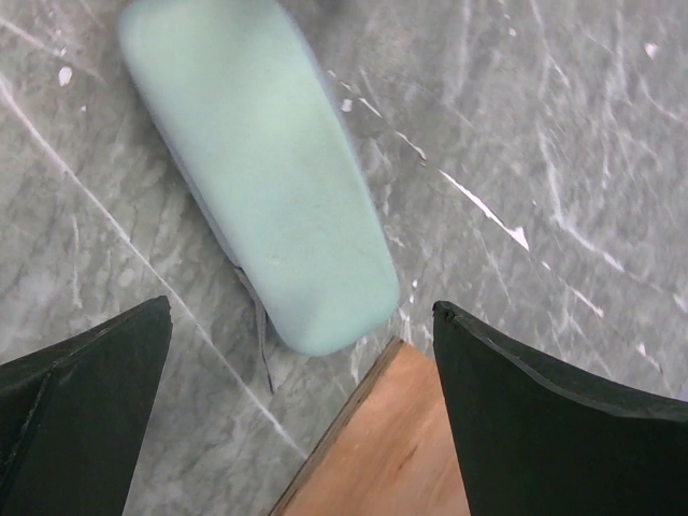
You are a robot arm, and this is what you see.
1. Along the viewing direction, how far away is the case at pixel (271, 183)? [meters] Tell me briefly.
Roughly 0.199 metres from the viewpoint.
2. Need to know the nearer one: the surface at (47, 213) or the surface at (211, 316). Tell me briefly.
The surface at (47, 213), by the look of it.
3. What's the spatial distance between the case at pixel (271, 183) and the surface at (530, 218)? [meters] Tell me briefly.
0.220 metres
